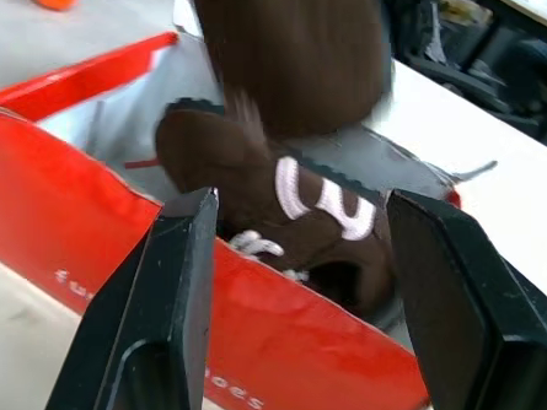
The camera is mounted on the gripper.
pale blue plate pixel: Can't see any pale blue plate.
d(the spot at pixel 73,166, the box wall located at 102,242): 3 centimeters.
